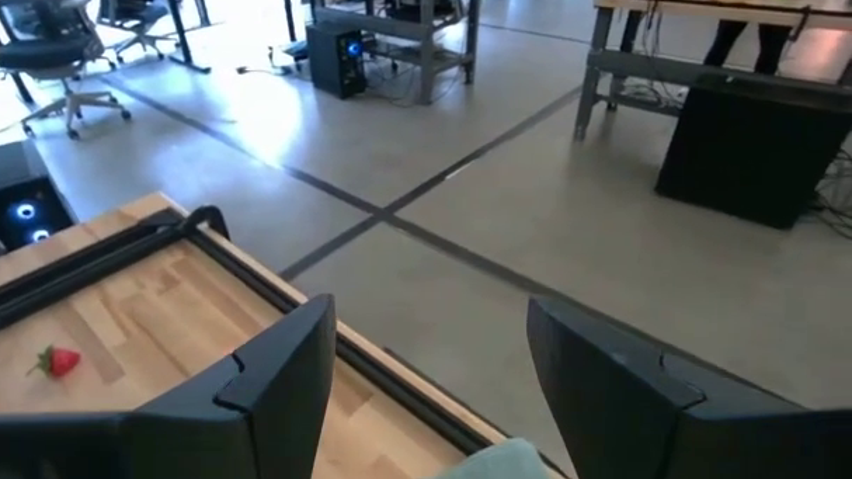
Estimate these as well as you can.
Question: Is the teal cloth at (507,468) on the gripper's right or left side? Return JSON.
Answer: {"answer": "right"}

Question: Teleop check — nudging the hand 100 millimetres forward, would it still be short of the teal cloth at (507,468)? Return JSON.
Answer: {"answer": true}

